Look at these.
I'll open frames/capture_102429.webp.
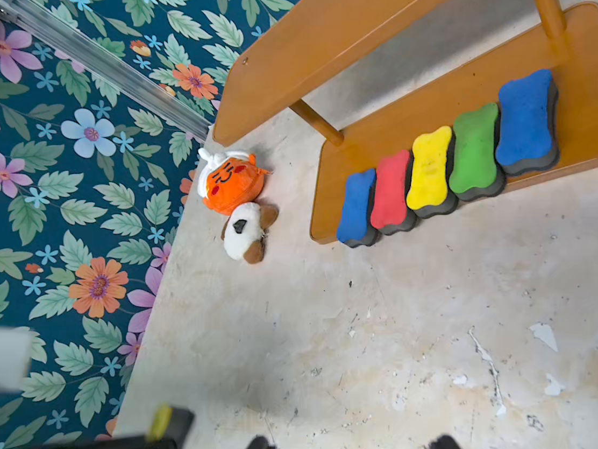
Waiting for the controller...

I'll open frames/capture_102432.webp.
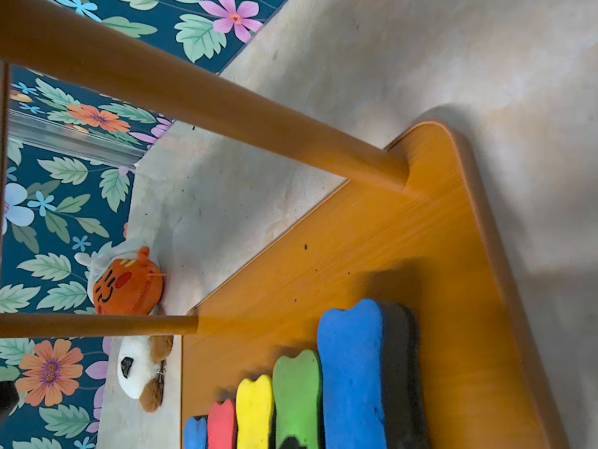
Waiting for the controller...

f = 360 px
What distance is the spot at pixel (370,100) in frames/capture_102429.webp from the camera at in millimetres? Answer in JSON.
{"answer_mm": 436}
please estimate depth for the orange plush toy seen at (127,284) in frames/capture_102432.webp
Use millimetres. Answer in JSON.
{"answer_mm": 424}
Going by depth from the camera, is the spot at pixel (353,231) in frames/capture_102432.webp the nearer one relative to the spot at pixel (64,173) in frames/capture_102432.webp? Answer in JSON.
{"answer": true}
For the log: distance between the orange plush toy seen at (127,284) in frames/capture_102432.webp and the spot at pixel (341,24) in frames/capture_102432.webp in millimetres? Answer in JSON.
{"answer_mm": 342}
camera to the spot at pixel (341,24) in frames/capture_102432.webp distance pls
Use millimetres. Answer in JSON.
{"answer_mm": 229}
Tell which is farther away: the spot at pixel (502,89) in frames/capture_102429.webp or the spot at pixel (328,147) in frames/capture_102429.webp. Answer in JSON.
{"answer": "spot at pixel (328,147) in frames/capture_102429.webp"}
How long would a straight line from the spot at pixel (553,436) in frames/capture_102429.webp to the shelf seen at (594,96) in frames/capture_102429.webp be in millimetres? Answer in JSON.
{"answer_mm": 210}
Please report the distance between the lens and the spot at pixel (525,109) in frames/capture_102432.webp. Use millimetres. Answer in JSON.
{"answer_mm": 123}
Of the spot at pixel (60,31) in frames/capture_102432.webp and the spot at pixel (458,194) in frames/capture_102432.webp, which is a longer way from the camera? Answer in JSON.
{"answer": "spot at pixel (458,194) in frames/capture_102432.webp"}
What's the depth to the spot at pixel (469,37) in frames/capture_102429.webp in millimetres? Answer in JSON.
{"answer_mm": 355}
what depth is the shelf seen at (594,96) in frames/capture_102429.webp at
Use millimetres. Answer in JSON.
{"answer_mm": 232}
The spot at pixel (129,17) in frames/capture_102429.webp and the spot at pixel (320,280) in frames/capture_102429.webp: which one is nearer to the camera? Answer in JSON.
{"answer": "spot at pixel (320,280) in frames/capture_102429.webp"}
